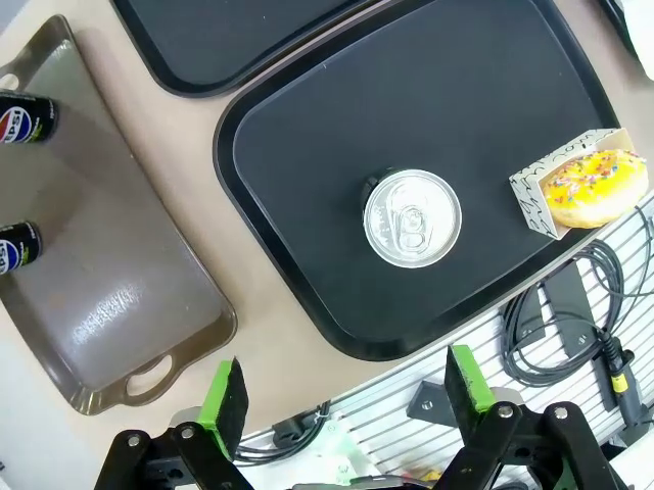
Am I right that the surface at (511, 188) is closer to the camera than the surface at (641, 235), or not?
yes

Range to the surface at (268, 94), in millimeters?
285 millimeters

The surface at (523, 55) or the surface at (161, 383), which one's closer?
the surface at (523, 55)

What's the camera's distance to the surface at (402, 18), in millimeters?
262 millimeters

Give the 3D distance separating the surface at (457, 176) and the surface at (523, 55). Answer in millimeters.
130 millimeters

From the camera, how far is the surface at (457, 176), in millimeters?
291 millimeters

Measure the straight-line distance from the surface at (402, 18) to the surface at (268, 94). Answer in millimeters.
130 millimeters

